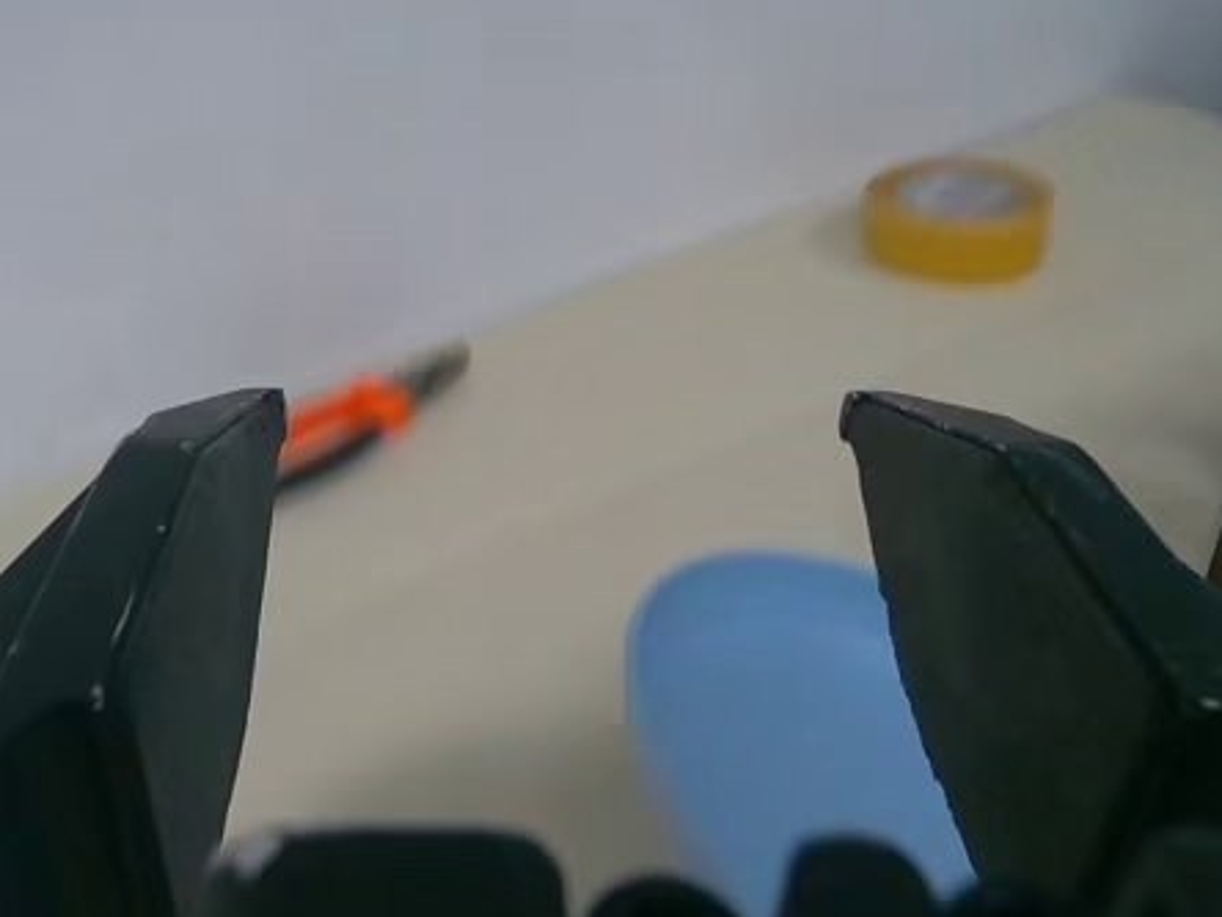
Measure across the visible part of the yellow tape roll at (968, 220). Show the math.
Real size ≈ 10.4 cm
Edges: (862, 210), (1046, 228)
Size in pixels = √((1046 − 862)² + (228 − 210)²) = 185 px
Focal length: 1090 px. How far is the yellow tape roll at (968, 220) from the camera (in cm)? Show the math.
Depth = focal length × real size / size in pixels = 1090 × 10.4 / 185 = 61.3 cm
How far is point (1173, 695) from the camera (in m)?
0.060
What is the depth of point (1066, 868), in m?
0.067
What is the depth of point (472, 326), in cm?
65.9
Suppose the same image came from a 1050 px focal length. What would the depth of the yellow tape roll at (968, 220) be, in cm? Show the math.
Depth = focal length × real size / size in pixels = 1050 × 10.4 / 185 = 59.0 cm
